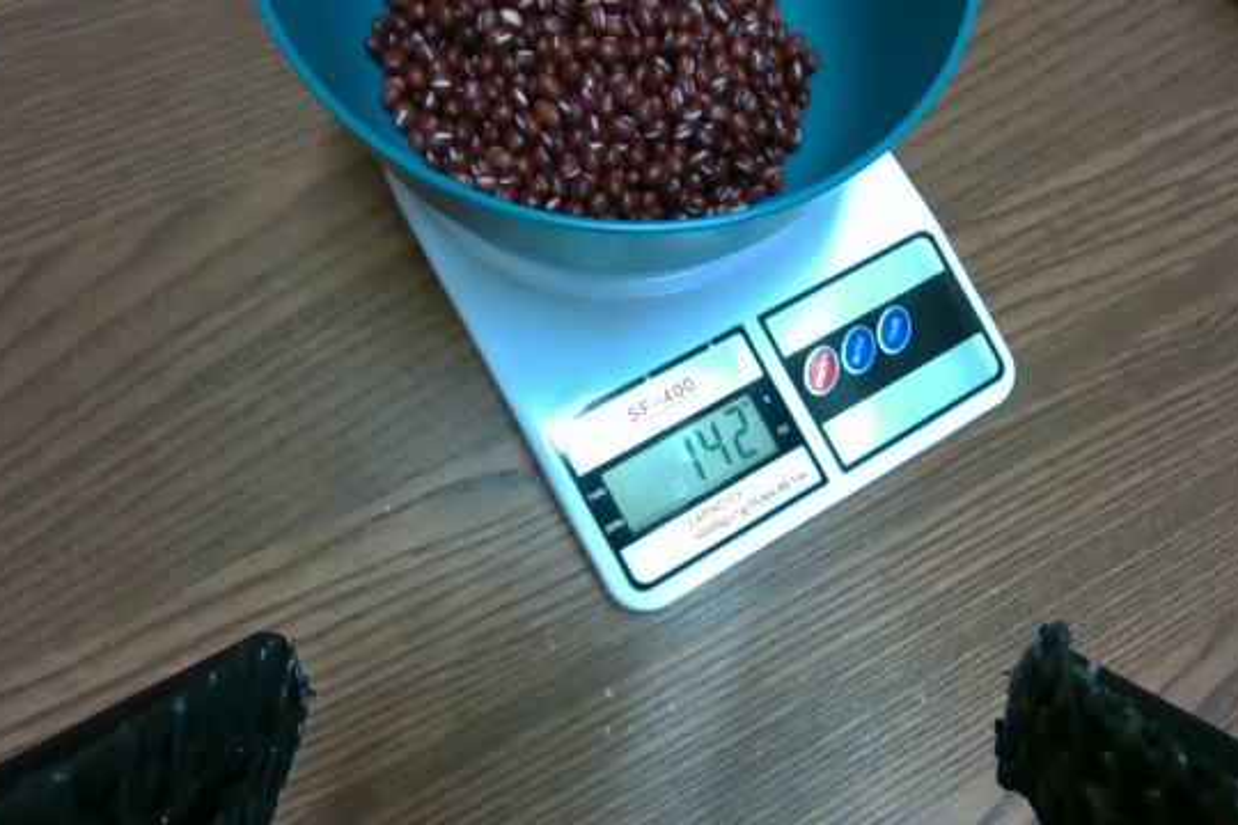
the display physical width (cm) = 2.1
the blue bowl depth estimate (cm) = 20.4
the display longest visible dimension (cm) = 5.1
